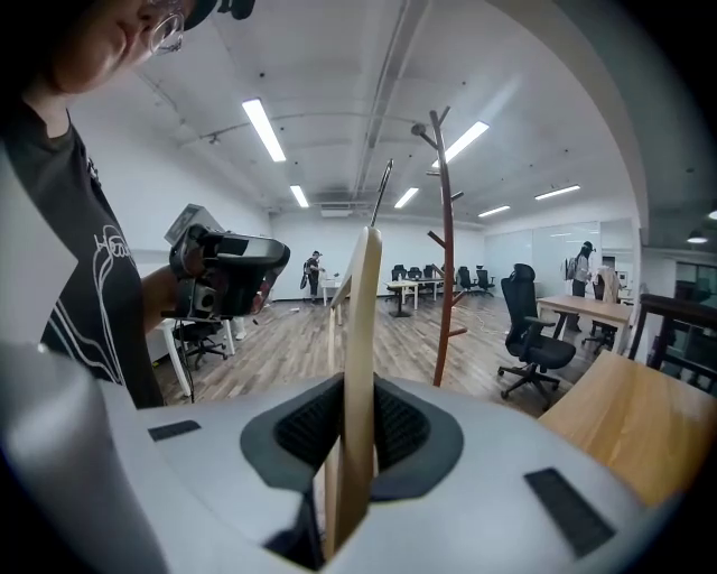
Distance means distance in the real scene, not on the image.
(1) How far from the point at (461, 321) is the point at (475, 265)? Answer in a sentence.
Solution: I'd say 4.09 meters.
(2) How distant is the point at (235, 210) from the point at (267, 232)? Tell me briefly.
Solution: Roughly 1.68 meters.
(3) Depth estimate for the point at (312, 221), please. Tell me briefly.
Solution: Around 5.17 meters.
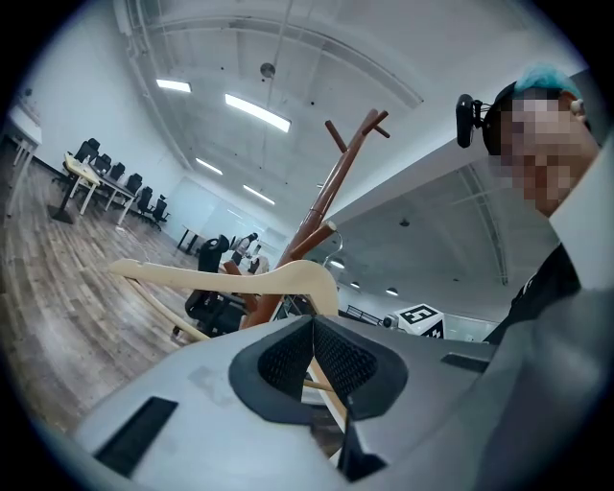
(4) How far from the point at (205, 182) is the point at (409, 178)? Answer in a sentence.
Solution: I'd say 6.70 meters.
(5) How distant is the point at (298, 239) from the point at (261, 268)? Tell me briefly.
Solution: Roughly 3.18 meters.
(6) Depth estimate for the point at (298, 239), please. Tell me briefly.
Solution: Around 0.25 meters.
